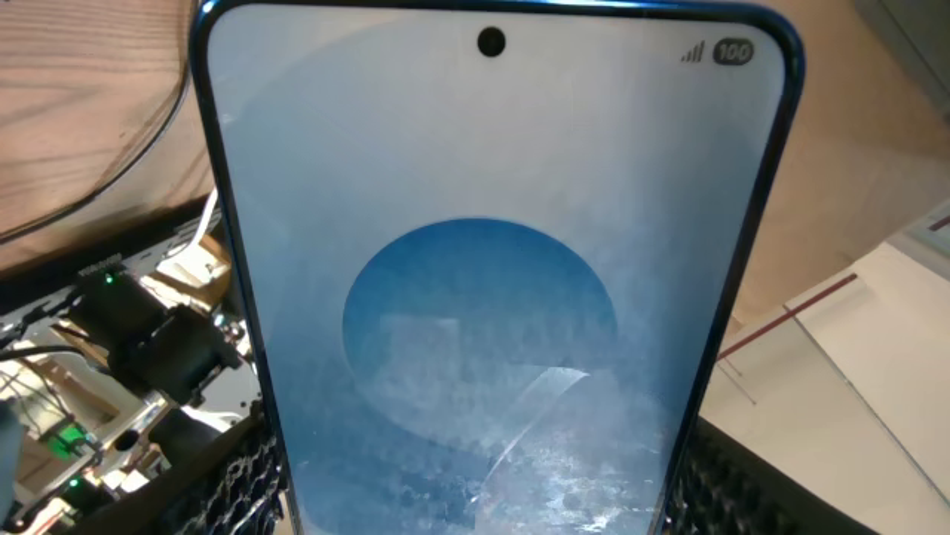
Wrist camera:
Q1. how far left right up down to get on the phone at (x=496, y=161)
A rough figure will do.
A1. Move the gripper 0.00 m to the right and 0.06 m up.

